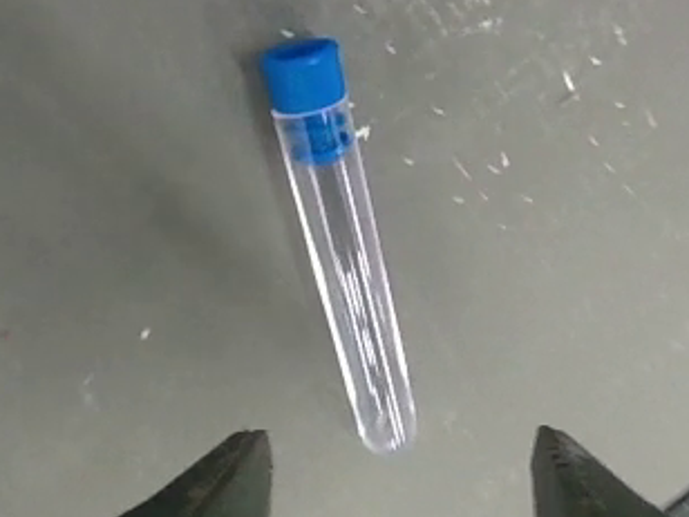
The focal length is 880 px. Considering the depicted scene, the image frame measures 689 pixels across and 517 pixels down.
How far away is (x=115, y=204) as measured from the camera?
0.509ft

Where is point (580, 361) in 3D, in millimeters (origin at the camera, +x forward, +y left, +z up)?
(194, -53, -23)

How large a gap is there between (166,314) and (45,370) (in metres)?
0.025

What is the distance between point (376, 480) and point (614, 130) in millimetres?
90

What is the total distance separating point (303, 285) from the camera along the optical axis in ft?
0.558

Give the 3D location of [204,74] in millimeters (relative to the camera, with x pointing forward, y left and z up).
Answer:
(151, 23, 30)

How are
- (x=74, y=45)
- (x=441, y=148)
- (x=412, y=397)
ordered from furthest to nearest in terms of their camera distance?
(x=412, y=397) → (x=441, y=148) → (x=74, y=45)

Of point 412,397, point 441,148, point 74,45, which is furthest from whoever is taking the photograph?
point 412,397

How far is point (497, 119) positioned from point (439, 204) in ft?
0.063

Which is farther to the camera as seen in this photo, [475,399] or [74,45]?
[475,399]

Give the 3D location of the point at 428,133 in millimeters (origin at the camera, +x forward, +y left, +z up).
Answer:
(164, -16, 23)

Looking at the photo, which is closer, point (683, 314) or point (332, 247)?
point (332, 247)

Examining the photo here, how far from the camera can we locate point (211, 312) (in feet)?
0.550

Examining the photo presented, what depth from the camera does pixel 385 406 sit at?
18.5cm

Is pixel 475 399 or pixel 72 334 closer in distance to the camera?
pixel 72 334

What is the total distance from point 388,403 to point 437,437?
1.7 cm

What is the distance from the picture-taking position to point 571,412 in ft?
0.656

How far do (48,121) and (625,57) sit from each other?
0.105 m

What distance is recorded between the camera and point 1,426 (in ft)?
0.545

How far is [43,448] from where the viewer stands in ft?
0.557

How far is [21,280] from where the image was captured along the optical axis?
0.156m

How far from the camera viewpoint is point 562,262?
0.600 feet

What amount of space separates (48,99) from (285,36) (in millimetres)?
40
